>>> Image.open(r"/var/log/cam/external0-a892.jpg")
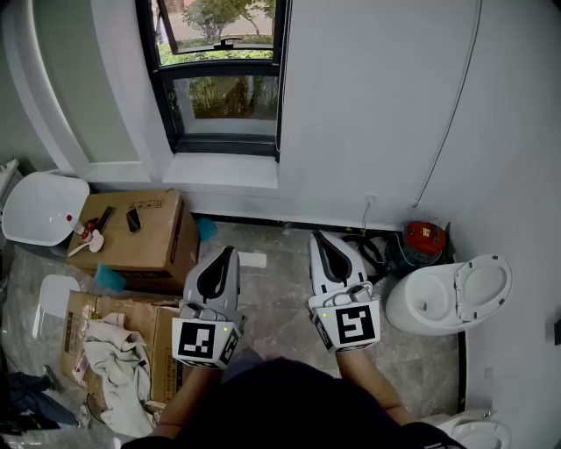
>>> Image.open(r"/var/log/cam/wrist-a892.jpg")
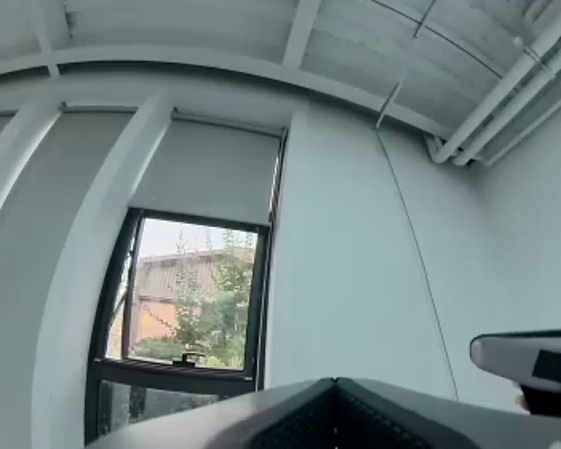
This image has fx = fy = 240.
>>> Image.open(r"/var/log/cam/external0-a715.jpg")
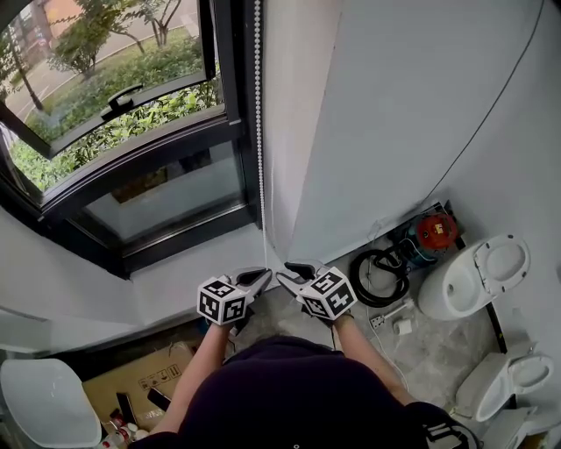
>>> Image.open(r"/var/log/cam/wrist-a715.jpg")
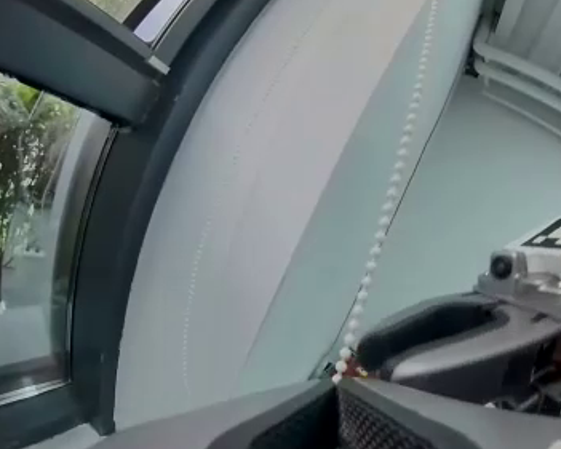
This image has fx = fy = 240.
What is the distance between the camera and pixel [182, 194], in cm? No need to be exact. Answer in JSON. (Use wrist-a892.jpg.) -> {"value_cm": 128}
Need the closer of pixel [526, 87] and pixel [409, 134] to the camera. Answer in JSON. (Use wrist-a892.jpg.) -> {"value": "pixel [526, 87]"}
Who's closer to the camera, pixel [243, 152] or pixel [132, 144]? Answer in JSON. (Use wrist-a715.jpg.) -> {"value": "pixel [243, 152]"}
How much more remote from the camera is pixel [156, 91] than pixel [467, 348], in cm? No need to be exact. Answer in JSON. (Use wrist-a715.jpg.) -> {"value_cm": 24}
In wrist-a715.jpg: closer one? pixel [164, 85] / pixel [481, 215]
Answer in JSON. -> {"value": "pixel [164, 85]"}
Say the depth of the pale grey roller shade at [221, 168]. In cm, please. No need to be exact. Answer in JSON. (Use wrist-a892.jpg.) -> {"value_cm": 141}
